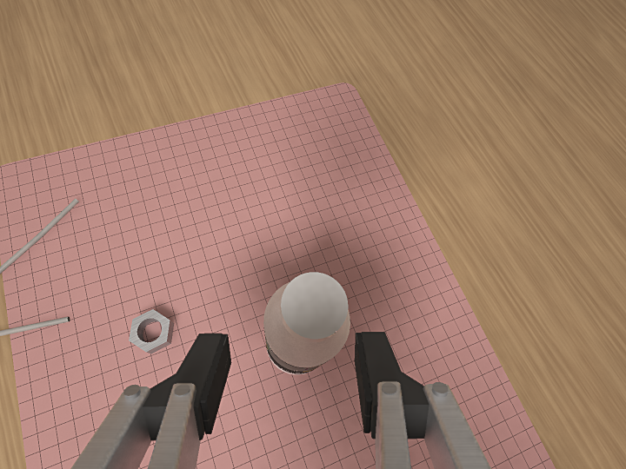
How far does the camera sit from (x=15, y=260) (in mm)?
299

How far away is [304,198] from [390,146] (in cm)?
10.0

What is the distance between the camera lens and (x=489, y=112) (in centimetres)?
40.1

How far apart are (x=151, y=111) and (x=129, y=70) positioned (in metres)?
0.05

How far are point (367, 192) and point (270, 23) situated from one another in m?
0.22

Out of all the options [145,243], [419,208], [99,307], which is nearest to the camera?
[99,307]

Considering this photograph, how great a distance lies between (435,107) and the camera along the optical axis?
397 millimetres

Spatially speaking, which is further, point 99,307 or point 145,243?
point 145,243

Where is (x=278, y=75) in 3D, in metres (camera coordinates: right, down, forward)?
(-0.034, -0.158, 0.394)

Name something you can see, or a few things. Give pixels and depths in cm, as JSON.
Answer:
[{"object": "bottle", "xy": [307, 321], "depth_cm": 17.3}, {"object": "nut", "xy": [142, 325], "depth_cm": 28.4}]

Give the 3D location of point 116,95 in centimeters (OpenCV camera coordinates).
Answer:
(-18.1, -12.9, 36.7)

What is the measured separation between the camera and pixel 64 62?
37.5 cm

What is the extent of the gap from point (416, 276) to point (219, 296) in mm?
158

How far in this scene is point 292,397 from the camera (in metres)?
0.28

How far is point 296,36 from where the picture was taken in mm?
416

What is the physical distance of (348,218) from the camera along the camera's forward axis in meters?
0.34

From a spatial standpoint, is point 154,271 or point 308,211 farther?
point 308,211

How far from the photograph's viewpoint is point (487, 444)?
0.931ft
